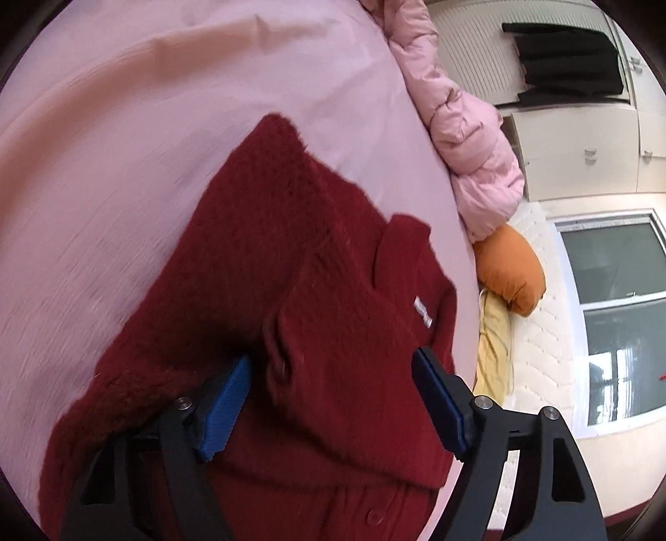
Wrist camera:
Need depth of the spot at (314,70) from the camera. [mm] 176 mm
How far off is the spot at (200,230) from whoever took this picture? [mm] 86 mm
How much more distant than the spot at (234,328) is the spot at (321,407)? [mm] 36 mm
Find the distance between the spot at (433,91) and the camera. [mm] 441 mm
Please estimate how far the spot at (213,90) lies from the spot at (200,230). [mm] 90 mm
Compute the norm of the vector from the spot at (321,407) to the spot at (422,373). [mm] 65 mm
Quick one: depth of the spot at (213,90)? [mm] 100 mm
